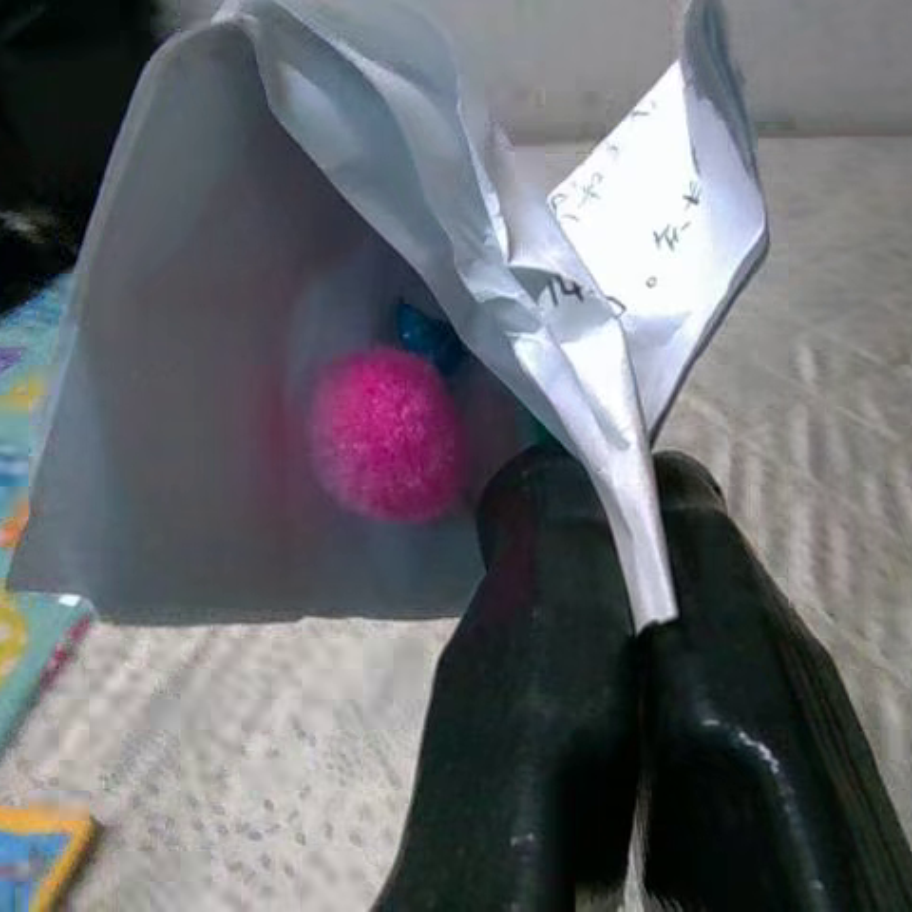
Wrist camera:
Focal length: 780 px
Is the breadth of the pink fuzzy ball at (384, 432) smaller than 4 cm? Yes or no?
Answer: Yes
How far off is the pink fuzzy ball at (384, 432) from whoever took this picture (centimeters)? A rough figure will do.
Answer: Around 10 cm
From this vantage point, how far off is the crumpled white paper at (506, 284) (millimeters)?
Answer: Around 85 mm
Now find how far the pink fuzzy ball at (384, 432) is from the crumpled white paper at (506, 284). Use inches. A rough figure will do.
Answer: Around 1 in
